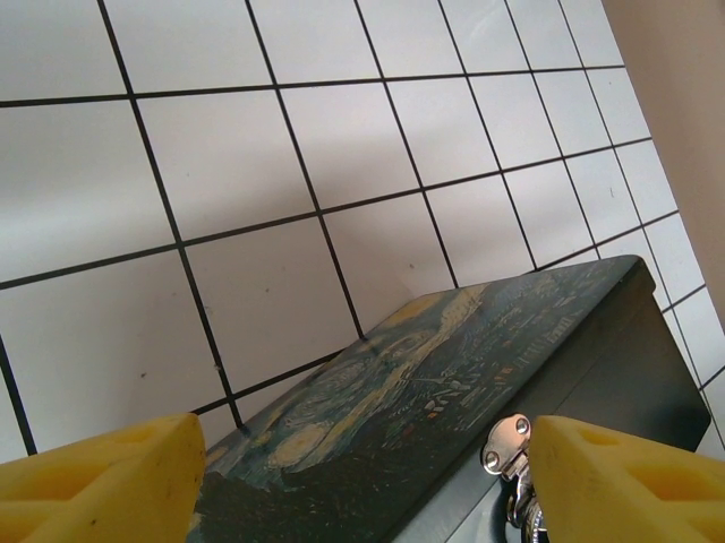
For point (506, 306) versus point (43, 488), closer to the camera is point (43, 488).
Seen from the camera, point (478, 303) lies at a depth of 0.25 metres.
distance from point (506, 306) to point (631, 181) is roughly 0.42 metres
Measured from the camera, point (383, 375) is 0.22 metres away.
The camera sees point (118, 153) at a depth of 0.27 metres.
